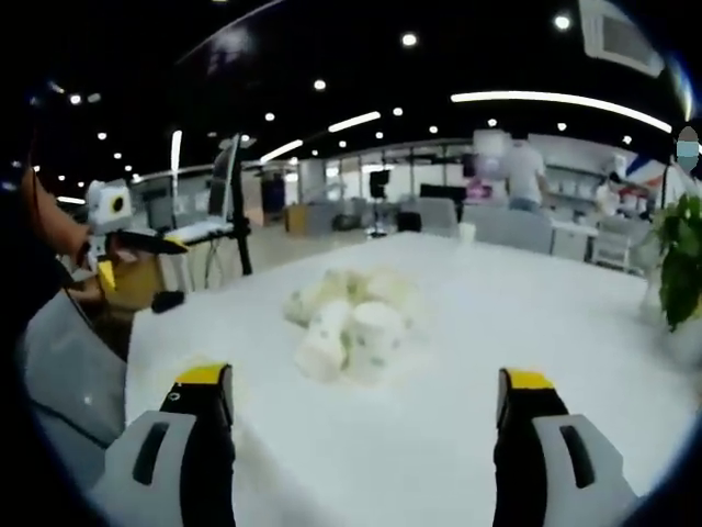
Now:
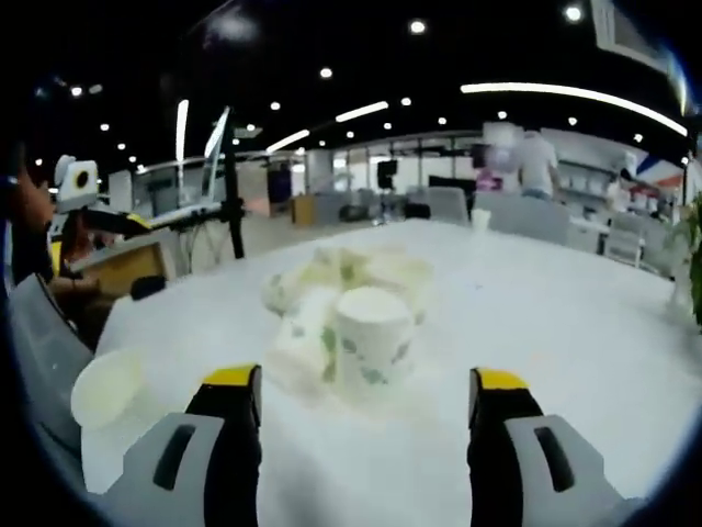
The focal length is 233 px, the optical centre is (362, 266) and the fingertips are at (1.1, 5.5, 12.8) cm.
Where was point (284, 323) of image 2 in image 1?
[312, 329]
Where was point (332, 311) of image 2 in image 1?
[346, 319]
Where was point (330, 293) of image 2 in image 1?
[344, 307]
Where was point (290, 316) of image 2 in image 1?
[316, 323]
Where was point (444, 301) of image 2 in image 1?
[432, 310]
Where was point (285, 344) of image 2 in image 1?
[315, 342]
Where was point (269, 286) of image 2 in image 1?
[290, 300]
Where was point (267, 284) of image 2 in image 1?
[288, 300]
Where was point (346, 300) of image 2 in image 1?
[358, 311]
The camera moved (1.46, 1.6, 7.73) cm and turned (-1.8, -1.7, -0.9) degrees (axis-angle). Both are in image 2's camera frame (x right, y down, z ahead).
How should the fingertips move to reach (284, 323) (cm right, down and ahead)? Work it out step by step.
Match in image 1: (312, 329)
Lens distortion: small
Without the rotation = (312, 329) rotated by (1.8, 1.7, 0.9) degrees = (319, 320)
Shift in x = 319 - 284 = 35 px
Pixels from centre = 319 - 362 = -43 px
Depth = (focal length * move right - pixels from centre * move ahead) / shift = (233 * 1.46 - (-43) * 7.73) / 35 = (340.18 - (-332.39)) / 35 = 672.57 / 35 = 19.2 cm
Right of the camera ~ -6.8 cm
Down from the camera ~ 5.0 cm
Offset = (right, down, depth) - fingertips = (-6.8, 5.0, 19.2) - (1.1, 5.5, 12.8) = (-7.9, -0.5, 6.4) cm
If I closed now, would that point be between the fingertips? no
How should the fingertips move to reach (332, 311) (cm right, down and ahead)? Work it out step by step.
Match in image 1: (346, 319)
Lens distortion: small
Without the rotation = (346, 319) rotated by (1.8, 1.7, 0.9) degrees = (352, 311)
Shift in x = 352 - 332 = 20 px
Pixels from centre = 352 - 362 = -10 px
Depth = (focal length * move right - pixels from centre * move ahead) / shift = (233 * 1.46 - (-10) * 7.73) / 20 = (340.18 - (-77.3)) / 20 = 417.48 / 20 = 20.9 cm
Right of the camera = (x - centre x) * depth / focal length = (332 - 362) * 20.9 / 233 = -2.7 cm
Down from the camera = (y - centre y) * depth / focal length = (311 - 266) * 20.9 / 233 = 4.0 cm
Offset = (right, down, depth) - fingertips = (-2.7, 4.0, 20.9) - (1.1, 5.5, 12.8) = (-3.8, -1.5, 8.1) cm
If I closed now, would that point be between the fingertips? no
